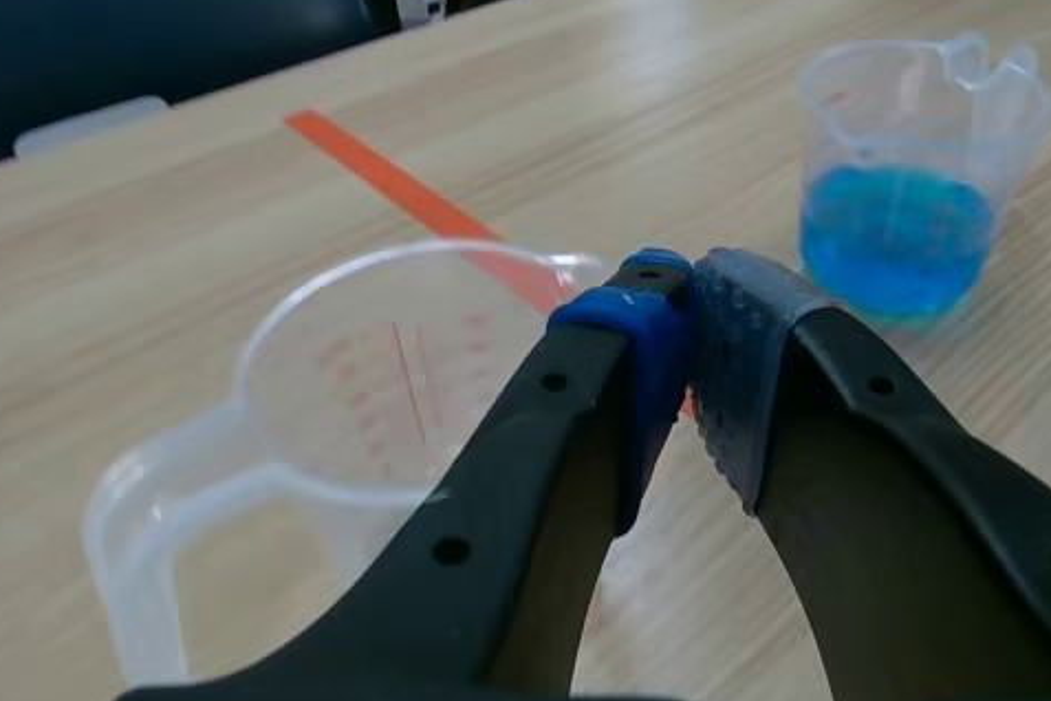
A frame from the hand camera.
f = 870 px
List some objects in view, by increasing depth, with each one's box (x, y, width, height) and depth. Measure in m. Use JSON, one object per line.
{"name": "red object", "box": [284, 110, 287, 205], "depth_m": 0.239}
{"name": "clear plastic measuring cup", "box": [84, 240, 522, 446], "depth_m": 0.253}

